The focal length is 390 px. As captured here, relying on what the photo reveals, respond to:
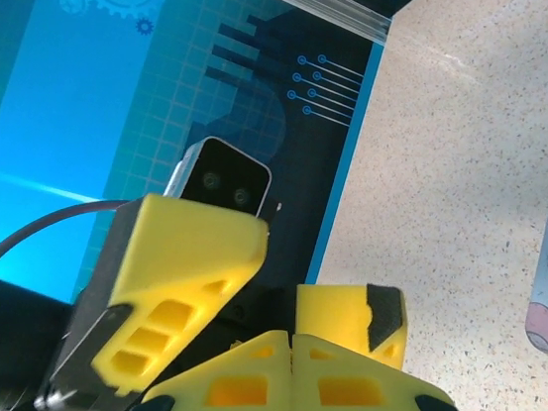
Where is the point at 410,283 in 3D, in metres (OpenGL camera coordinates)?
(0.160, -0.092, -0.448)

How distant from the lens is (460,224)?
0.40m

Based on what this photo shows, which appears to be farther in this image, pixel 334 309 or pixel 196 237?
pixel 334 309

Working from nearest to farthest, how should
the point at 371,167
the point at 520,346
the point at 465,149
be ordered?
the point at 520,346 → the point at 465,149 → the point at 371,167

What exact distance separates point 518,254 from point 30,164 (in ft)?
2.37

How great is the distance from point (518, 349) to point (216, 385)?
313mm

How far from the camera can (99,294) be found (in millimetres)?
105

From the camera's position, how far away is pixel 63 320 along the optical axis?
7.84 inches

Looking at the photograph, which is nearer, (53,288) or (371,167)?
(371,167)

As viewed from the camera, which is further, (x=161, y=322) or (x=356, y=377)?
(x=161, y=322)

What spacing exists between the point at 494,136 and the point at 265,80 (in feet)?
1.57

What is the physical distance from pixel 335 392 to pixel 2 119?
2.515 ft

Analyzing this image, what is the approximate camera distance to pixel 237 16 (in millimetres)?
746

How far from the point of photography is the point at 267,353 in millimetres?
81

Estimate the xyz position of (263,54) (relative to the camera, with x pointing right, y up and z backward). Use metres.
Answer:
(-0.021, 0.295, -0.761)

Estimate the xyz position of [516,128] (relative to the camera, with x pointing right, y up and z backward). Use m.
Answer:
(0.234, 0.074, -0.363)

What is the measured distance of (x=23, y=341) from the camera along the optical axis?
18.2 centimetres

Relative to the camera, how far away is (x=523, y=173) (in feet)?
1.11

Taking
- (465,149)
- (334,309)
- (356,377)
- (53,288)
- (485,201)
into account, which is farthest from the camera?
(53,288)

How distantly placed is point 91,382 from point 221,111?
0.68 m

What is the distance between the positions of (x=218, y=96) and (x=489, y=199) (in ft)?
1.73

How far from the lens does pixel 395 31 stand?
2.309 ft

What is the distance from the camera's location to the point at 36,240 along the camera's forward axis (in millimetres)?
673
